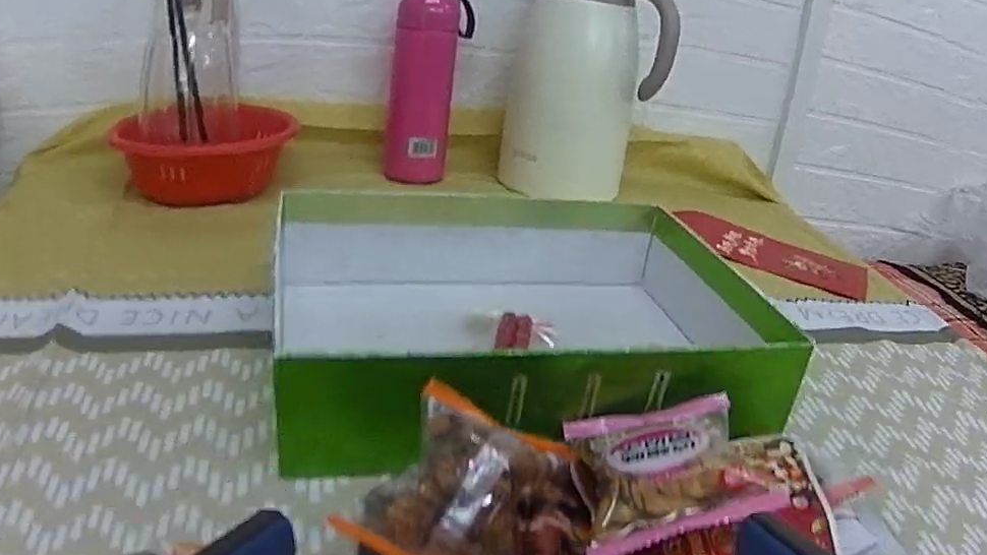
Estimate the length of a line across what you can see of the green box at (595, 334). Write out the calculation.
Actual size ≈ 31.6 cm
Edges: (275, 334), (804, 334)
Apparent size = 804 − 275 = 529 px
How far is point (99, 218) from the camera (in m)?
0.570
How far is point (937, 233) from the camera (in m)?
1.085
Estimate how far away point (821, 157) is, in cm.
95.9
